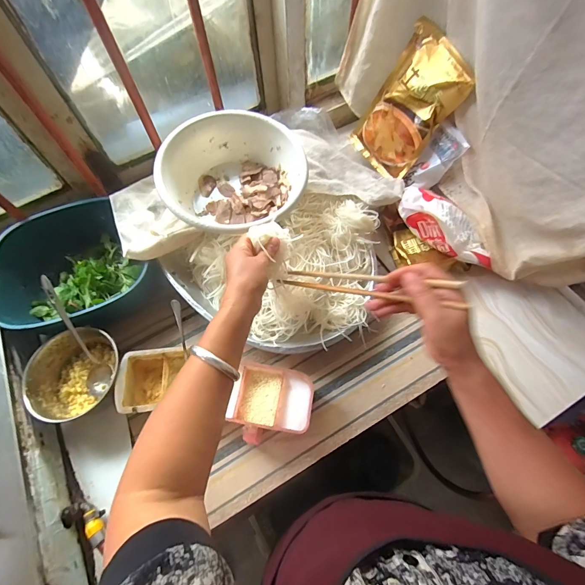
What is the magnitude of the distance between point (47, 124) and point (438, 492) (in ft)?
4.041

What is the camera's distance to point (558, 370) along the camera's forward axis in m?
0.594

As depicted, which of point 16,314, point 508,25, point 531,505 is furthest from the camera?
point 16,314

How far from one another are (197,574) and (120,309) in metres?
0.635

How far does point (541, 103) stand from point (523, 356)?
0.422 m

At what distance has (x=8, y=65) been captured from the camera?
0.510 metres

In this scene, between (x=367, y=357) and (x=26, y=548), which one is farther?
(x=367, y=357)

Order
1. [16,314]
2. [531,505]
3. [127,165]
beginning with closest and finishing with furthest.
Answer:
[531,505], [16,314], [127,165]

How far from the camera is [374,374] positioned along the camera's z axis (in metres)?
0.604

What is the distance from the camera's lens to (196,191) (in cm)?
65.7

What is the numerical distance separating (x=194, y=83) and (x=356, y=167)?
387 mm

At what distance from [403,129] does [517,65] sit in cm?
25.0

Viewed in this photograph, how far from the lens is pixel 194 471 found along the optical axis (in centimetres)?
31.3

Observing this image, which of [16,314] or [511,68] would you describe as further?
[16,314]

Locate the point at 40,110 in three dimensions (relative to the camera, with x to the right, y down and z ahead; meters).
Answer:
(-0.440, -0.318, 0.581)

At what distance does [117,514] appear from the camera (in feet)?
0.892

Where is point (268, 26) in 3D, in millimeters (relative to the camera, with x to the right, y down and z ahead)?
(-48, -541, 676)

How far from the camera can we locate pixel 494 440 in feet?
1.148

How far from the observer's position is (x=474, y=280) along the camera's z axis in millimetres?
676

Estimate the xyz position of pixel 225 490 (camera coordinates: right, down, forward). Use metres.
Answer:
(-0.111, 0.325, 0.544)

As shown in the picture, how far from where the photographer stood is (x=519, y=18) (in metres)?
0.470

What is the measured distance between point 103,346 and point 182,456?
0.424m

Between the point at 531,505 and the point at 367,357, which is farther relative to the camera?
the point at 367,357
